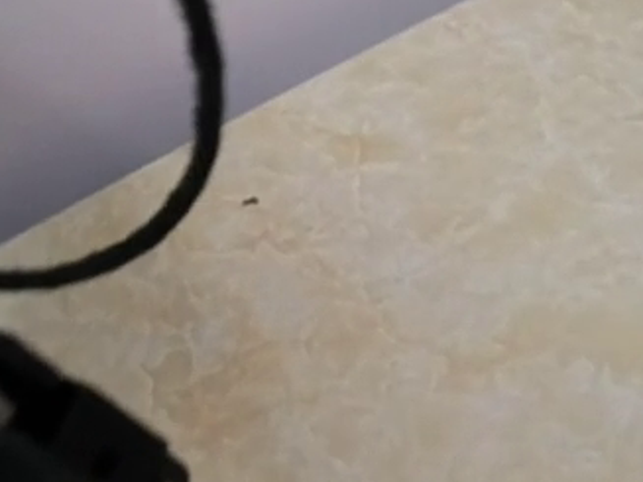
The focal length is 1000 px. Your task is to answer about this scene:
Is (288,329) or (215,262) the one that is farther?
(215,262)

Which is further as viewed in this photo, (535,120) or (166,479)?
(535,120)

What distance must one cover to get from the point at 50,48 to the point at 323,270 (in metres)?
0.252

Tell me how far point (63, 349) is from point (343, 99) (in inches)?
9.90

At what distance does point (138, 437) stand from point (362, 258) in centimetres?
37.8

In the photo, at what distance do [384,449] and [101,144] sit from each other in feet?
1.161

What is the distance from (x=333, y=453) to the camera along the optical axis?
1.575 ft

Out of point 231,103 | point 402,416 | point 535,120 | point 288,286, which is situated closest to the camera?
point 402,416

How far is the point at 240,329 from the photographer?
55.3cm

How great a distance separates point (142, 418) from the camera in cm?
52.7

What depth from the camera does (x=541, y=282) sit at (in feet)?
1.708

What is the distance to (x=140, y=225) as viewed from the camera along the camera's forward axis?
64.2 centimetres

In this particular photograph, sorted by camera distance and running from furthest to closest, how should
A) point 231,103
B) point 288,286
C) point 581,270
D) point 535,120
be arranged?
point 231,103 > point 535,120 > point 288,286 > point 581,270

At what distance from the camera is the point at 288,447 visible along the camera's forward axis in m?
0.489

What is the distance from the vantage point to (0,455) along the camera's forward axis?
0.149 metres

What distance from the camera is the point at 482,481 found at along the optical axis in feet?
1.467

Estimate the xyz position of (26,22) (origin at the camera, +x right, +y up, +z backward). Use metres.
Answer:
(-0.194, 0.144, -0.641)

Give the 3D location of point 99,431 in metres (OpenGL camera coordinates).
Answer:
(-0.042, -0.036, -0.184)

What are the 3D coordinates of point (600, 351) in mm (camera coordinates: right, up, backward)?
(137, -54, -479)

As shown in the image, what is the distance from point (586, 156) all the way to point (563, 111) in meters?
0.047

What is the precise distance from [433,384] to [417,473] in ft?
0.166

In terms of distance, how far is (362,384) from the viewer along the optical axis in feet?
1.658

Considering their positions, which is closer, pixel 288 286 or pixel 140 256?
pixel 288 286
